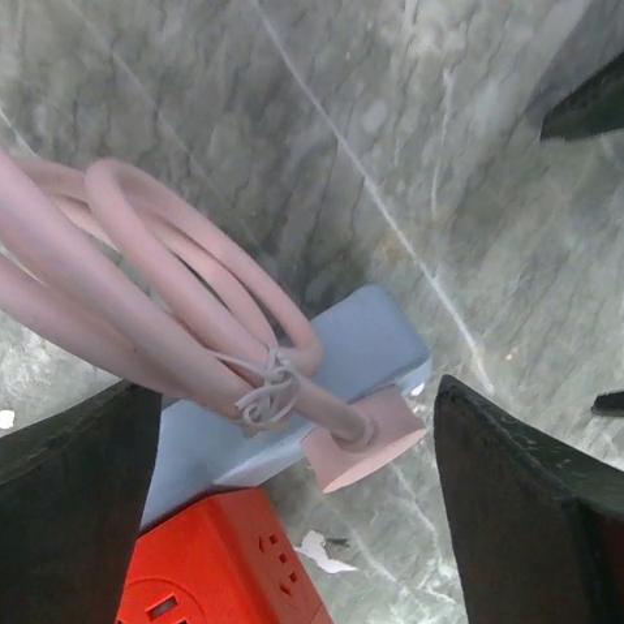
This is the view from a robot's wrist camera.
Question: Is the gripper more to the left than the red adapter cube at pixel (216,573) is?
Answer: Nope

